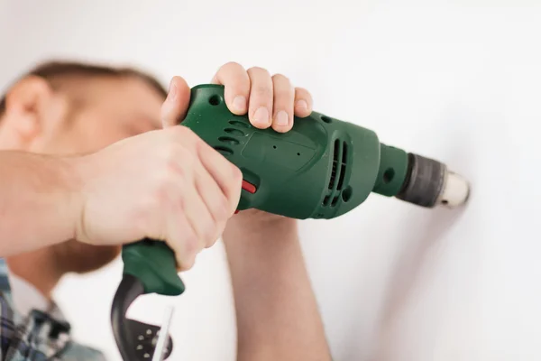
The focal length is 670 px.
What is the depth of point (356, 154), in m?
0.530
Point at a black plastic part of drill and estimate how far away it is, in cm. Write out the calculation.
Location: (423, 181)
Endpoints: (417, 204), (429, 159)
Size in the image = sqrt((429 - 417)**2 + (204 - 159)**2) = 47 px
True size ~ 3.8 cm
Depth = focal length * true size / size in the image = 670 * 3.8 / 47 = 54.2 cm
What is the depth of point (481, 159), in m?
0.526
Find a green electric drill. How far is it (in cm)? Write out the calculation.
Location: (281, 188)
Endpoints: (124, 266), (435, 161)
Size in the image = sqrt((435 - 124)**2 + (266 - 161)**2) = 328 px
True size ~ 25.2 cm
Depth = focal length * true size / size in the image = 670 * 25.2 / 328 = 51.5 cm
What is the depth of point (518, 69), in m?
0.499
